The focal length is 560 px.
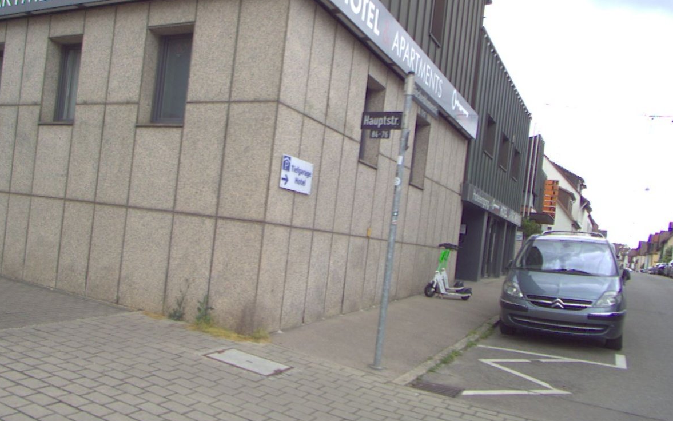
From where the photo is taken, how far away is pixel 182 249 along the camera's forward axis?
724 cm

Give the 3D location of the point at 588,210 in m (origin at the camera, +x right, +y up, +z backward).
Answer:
(32.99, -0.19, -79.02)

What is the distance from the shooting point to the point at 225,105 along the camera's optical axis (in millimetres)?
7125

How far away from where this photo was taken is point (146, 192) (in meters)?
7.56

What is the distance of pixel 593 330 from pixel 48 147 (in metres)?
8.74

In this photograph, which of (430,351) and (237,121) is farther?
(430,351)

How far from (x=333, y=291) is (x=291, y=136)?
2.62 metres

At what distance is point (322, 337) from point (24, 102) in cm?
612

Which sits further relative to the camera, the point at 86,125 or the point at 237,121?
the point at 86,125

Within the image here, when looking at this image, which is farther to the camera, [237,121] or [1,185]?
[1,185]

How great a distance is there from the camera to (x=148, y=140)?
25.1 feet

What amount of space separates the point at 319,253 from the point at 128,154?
3.04 meters

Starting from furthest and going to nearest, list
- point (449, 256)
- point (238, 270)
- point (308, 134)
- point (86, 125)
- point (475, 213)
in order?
point (475, 213) > point (449, 256) > point (86, 125) > point (308, 134) > point (238, 270)

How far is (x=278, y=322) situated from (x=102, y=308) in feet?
8.12

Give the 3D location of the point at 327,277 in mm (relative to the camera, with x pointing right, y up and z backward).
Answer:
(-145, -945, -8300)

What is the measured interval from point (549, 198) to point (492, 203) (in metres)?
32.1

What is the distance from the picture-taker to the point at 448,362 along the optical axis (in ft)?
23.8

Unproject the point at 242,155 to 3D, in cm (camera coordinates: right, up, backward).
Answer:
(-117, 65, -698)

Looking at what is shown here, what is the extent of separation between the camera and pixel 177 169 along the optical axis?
7384 mm

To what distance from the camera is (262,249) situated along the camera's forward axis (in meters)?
6.74

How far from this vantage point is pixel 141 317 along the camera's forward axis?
23.2 ft

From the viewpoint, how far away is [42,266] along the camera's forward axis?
8.36 meters

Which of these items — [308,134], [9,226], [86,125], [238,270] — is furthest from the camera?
[9,226]
